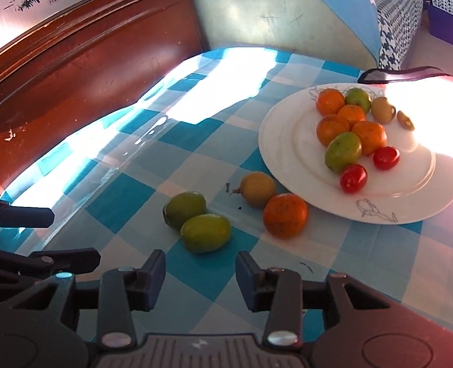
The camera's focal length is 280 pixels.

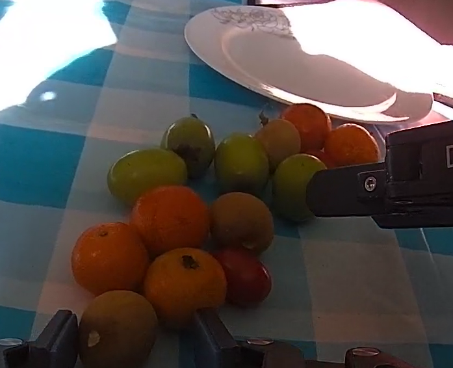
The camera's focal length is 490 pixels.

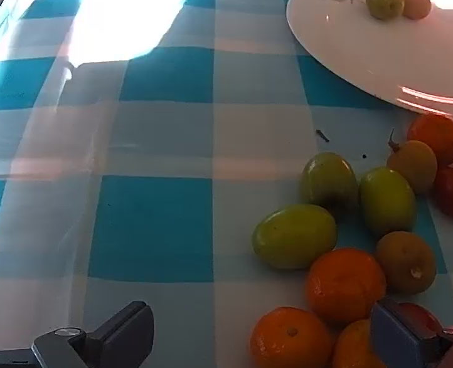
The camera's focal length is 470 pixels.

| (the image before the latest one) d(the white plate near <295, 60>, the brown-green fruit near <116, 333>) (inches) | 11 |
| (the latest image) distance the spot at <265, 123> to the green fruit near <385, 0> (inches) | 6 |
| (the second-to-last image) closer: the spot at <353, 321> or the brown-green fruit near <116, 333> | brown-green fruit near <116, 333> |
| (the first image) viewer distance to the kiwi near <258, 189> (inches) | 8 |
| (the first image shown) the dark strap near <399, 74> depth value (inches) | 12 |
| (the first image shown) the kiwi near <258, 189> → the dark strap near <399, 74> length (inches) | 11 |
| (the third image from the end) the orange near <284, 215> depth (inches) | 7 |
